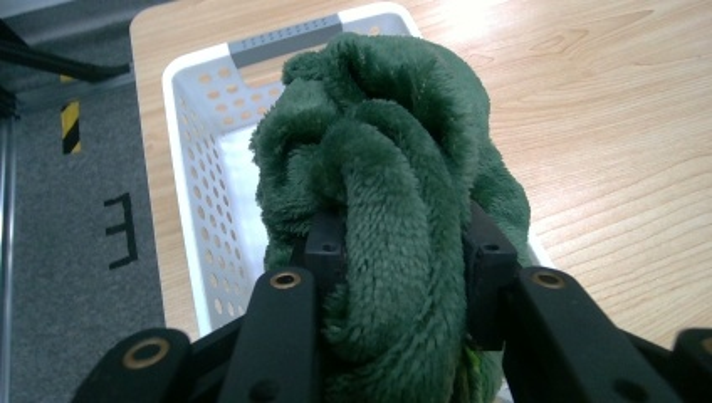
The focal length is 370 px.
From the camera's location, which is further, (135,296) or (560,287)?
(135,296)

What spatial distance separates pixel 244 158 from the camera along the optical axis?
0.293 metres

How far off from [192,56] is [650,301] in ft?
1.145

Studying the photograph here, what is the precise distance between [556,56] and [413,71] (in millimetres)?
314

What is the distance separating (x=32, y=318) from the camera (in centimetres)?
83.9

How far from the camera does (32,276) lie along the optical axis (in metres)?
0.874

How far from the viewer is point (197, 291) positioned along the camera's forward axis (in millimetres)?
179

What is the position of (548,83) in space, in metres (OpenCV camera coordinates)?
(0.168, -0.104, 0.316)

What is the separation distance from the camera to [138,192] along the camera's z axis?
0.945m

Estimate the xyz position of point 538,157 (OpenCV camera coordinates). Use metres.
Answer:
(0.144, -0.036, 0.289)

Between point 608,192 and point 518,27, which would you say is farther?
point 518,27

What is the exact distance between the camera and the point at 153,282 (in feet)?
2.805

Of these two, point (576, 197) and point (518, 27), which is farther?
point (518, 27)

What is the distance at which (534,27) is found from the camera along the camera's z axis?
0.343 metres

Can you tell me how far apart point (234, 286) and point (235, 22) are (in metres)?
0.270

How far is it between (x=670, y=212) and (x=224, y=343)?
32.5 centimetres

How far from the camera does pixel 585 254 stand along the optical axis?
0.842 feet

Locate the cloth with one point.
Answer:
(395, 202)

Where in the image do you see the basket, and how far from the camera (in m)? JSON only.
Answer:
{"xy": [197, 158], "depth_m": 0.236}
